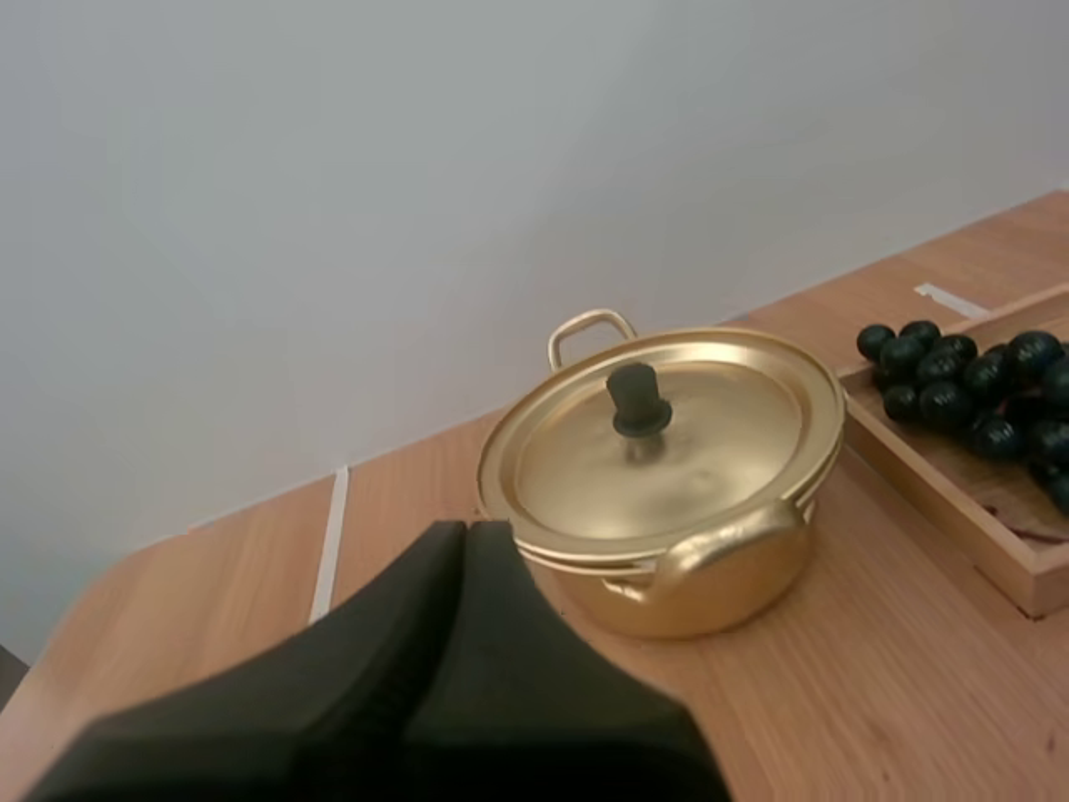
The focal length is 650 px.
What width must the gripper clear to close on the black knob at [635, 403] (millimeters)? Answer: 21 mm
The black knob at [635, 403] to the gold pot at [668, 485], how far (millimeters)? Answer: 42 mm
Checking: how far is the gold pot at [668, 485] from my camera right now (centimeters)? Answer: 26.5 cm
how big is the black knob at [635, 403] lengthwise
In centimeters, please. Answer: 3.4 cm
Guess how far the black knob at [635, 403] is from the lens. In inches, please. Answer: 11.4 in
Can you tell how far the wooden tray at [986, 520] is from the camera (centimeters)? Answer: 25.7 cm
